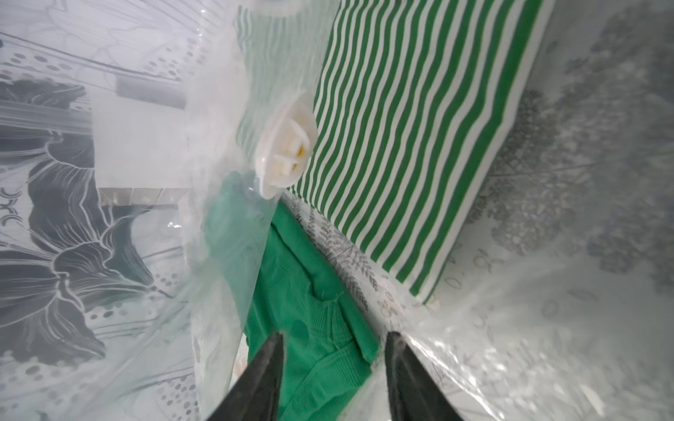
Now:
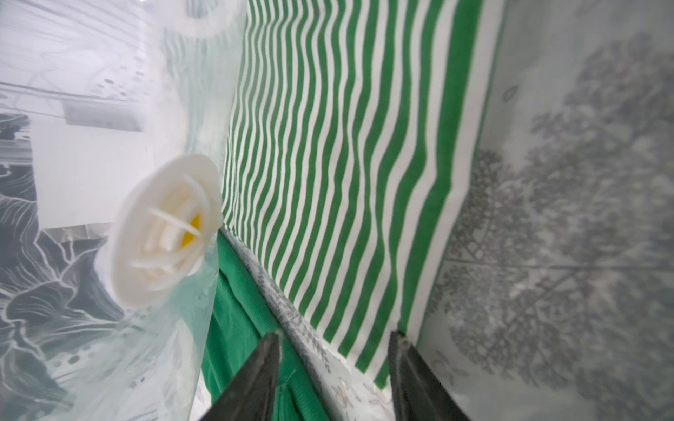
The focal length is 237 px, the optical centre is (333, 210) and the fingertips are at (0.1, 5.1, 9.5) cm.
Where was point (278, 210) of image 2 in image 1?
[338, 162]
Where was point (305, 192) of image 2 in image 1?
[366, 145]
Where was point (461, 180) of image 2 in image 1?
[510, 115]
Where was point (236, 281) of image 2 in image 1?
[288, 227]
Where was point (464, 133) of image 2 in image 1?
[518, 80]
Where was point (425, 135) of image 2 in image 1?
[487, 86]
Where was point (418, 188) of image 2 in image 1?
[475, 126]
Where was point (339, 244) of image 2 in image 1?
[395, 185]
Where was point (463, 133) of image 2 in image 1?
[517, 80]
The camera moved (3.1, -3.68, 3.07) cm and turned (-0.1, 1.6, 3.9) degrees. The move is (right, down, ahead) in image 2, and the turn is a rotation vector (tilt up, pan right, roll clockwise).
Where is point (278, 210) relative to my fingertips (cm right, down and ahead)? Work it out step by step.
Match in image 1: (338, 162)
Lens distortion: small
Corrected for the turn = (338, 162) rotated by (0.1, -1.6, -3.9) degrees = (328, 162)
Disparity in x = 328 - 278 = 50 px
Pixels from centre = 328 - 333 = -5 px
Depth = (focal length * move right - pixels from centre * move ahead) / disparity = (237 * 3.1 - (-5) * 3.07) / 50 = (734.7 - (-15.35)) / 50 = 750.05 / 50 = 15.0 cm
Right of the camera = (x - centre x) * depth / focal length = (278 - 333) * 15.0 / 237 = -3.5 cm
Down from the camera = (y - centre y) * depth / focal length = (210 - 210) * 15.0 / 237 = 0.0 cm
Offset = (right, down, depth) - fingertips = (-3.5, 0.0, 15.0) - (0.1, 5.1, 9.5) = (-3.6, -5.1, 5.5) cm
Would the fingertips close on that exact spot? no
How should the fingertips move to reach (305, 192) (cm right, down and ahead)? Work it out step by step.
Match in image 1: (366, 145)
Lens distortion: small, but non-square pixels can throw off triangulation
Estimated depth ≈ 13.7 cm
Right of the camera = (x - centre x) * depth / focal length = (305 - 333) * 13.7 / 237 = -1.6 cm
Down from the camera = (y - centre y) * depth / focal length = (192 - 210) * 13.7 / 237 = -1.0 cm
Offset = (right, down, depth) - fingertips = (-1.6, -1.0, 13.7) - (0.1, 5.1, 9.5) = (-1.7, -6.1, 4.2) cm
Would the fingertips close on that exact spot? no
